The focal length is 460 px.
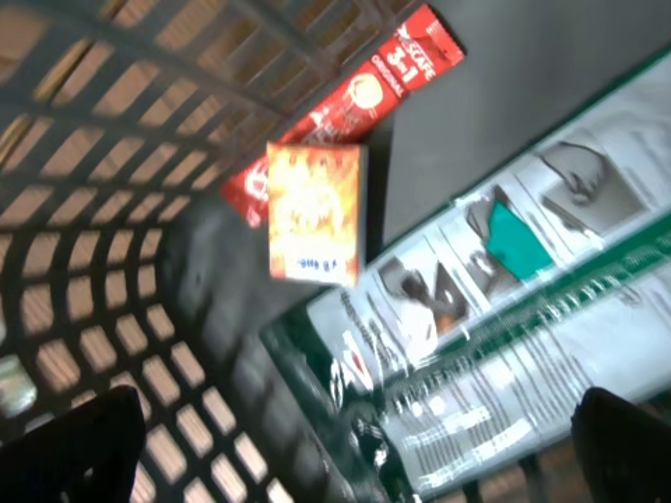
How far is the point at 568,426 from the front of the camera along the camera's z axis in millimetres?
216

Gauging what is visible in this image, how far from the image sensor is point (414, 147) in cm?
24.8

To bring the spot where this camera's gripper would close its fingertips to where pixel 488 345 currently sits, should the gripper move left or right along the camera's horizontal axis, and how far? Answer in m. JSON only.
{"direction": "right", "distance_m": 0.077}

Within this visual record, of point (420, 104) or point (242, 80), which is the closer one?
point (242, 80)

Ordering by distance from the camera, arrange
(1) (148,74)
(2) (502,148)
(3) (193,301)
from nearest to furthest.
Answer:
(1) (148,74) < (2) (502,148) < (3) (193,301)

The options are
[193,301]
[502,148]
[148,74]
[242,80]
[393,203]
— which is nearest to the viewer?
[148,74]

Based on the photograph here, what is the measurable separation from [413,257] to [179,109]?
0.457ft

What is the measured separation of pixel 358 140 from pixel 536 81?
0.096 m

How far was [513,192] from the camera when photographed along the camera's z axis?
0.227m

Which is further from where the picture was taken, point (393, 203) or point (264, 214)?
point (264, 214)

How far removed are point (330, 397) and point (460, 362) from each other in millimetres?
83

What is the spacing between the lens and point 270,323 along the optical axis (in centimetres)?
29.5

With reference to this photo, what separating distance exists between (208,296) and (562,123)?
23.5 cm

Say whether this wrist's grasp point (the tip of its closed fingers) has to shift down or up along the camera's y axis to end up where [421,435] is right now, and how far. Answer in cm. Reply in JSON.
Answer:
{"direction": "down", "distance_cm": 6.8}

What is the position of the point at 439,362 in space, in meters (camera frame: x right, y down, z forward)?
(0.057, 0.061, 0.246)

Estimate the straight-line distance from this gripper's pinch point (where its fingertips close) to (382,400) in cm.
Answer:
17.6

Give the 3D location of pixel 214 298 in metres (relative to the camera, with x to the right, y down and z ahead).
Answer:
(-0.080, 0.031, 0.307)

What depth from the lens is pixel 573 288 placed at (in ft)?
0.708

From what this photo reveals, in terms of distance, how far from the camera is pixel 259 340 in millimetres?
300

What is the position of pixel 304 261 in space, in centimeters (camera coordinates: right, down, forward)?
(-1.7, 0.6, 25.2)

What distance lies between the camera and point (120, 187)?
0.227 m

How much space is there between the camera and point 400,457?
25.6cm

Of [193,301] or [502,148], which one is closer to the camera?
[502,148]

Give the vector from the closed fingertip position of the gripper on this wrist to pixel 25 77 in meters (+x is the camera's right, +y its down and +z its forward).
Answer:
(-0.099, -0.088, 0.048)

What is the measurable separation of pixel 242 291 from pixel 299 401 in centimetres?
8.0

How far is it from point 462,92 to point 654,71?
0.285ft

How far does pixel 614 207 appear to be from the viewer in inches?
8.12
